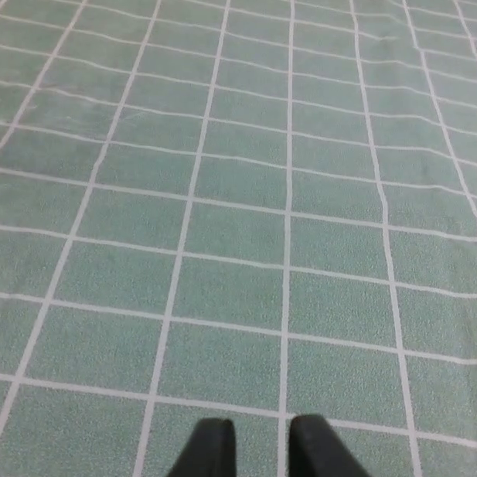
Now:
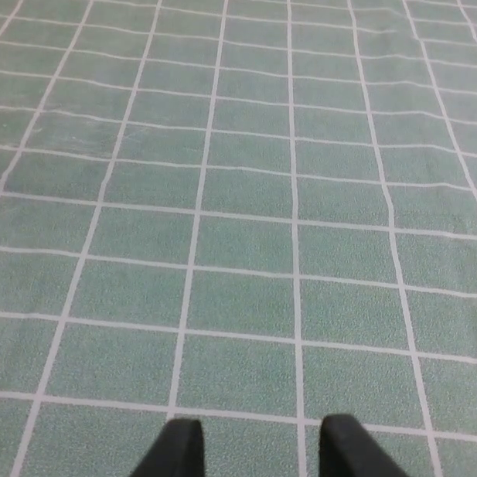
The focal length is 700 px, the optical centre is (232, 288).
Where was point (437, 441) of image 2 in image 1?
[419, 441]
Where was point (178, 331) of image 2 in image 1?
[163, 318]
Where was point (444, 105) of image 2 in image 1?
[441, 113]
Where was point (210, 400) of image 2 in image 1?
[192, 389]
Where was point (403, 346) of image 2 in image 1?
[391, 343]
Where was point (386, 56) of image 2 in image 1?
[386, 61]
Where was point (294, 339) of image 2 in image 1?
[280, 331]
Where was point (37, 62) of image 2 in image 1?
[35, 38]
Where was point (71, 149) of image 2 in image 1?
[65, 128]
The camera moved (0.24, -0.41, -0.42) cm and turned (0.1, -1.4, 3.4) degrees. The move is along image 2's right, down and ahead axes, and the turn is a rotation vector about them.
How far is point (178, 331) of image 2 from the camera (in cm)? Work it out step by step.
Same point in image 1: (163, 318)
Lens distortion: small
Without the rotation = (163, 318) rotated by (-0.1, 1.4, -3.4) degrees = (182, 323)
Shift in y = 323 - 331 = -8 px, too small to triangulate
Depth ≈ 29.2 cm
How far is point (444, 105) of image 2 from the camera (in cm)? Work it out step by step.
Same point in image 1: (441, 113)
Lens distortion: small
Without the rotation = (441, 113) rotated by (-0.1, 1.4, -3.4) degrees = (449, 100)
Shift in x = 449 - 444 = 5 px, too small to triangulate
Depth ≈ 45.2 cm
